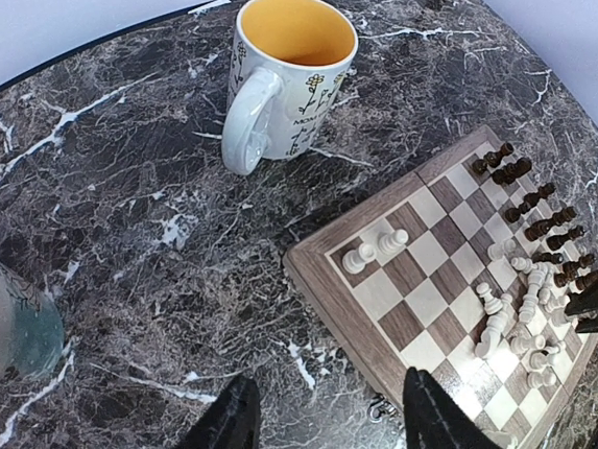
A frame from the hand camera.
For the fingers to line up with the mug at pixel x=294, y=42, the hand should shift 0.03 m to the left.
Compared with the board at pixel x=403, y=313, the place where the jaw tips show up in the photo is lower.
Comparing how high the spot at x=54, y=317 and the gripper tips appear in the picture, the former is higher.
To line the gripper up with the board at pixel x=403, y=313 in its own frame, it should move 0.06 m to the right and 0.10 m down.
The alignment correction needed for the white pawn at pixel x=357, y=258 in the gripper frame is 0.02 m to the right and 0.06 m down.
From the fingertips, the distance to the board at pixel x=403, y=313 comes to 0.18 m.
